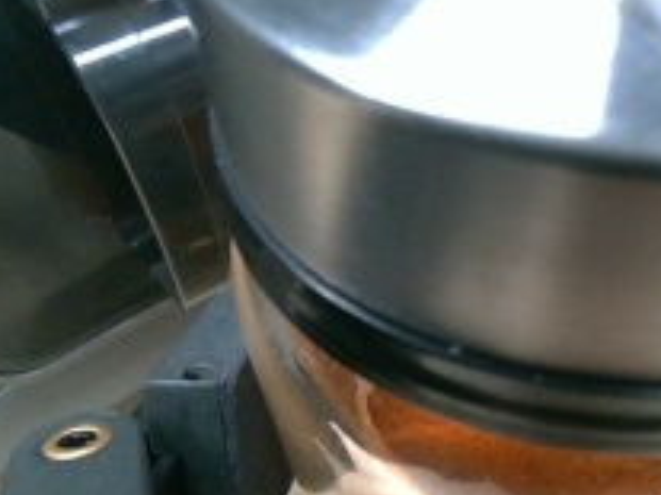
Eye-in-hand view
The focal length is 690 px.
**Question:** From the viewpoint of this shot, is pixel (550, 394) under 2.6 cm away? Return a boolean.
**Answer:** false

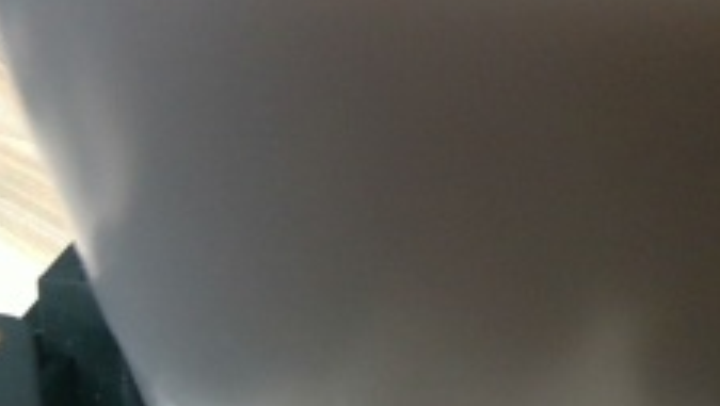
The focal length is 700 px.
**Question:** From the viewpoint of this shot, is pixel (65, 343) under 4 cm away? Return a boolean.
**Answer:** false

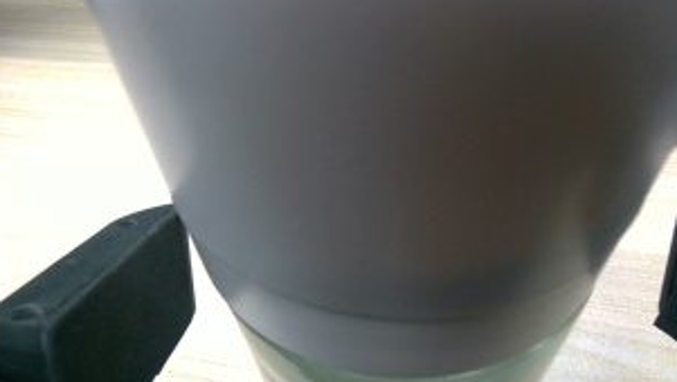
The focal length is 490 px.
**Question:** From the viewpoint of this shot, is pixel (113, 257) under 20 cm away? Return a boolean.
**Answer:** true

